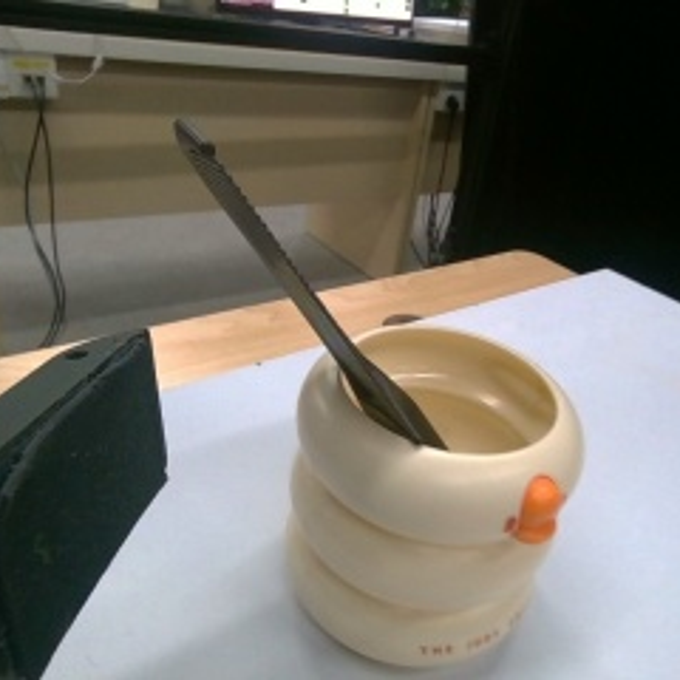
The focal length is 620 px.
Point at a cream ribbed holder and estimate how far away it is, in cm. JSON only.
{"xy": [423, 525], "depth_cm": 18.9}
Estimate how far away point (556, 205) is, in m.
1.437
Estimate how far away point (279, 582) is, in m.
0.255
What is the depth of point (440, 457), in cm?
18.6
